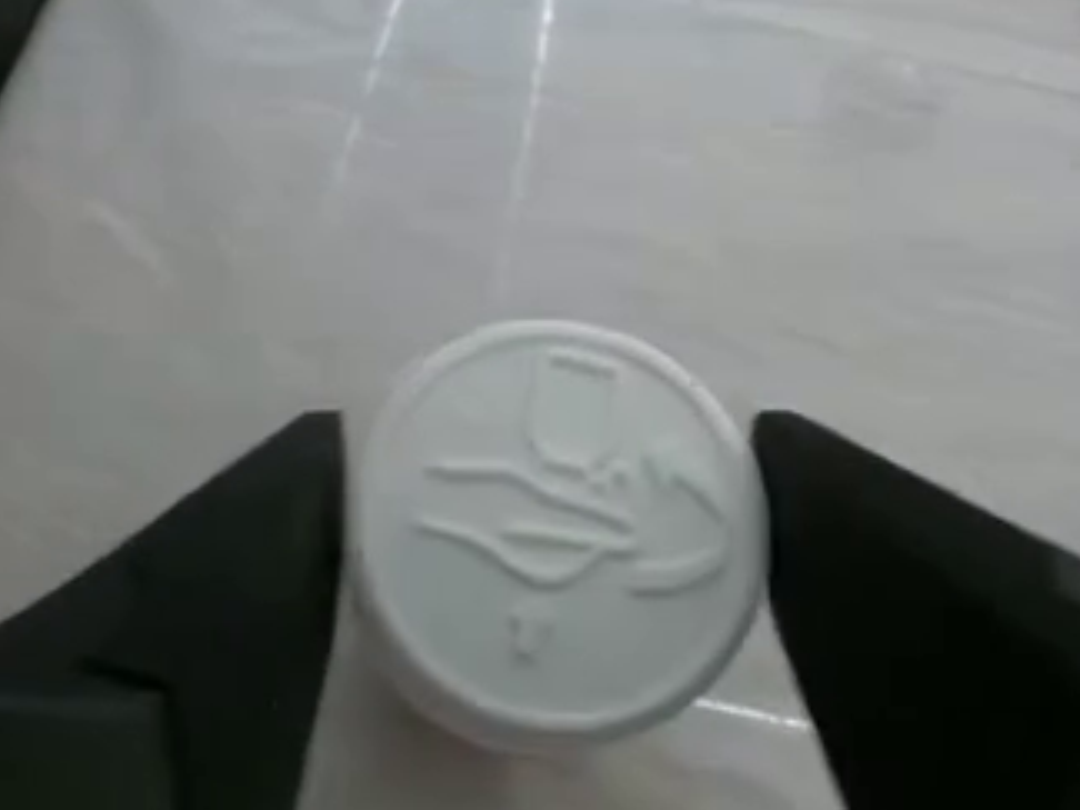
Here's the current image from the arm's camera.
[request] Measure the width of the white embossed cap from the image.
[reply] 1.5 inches
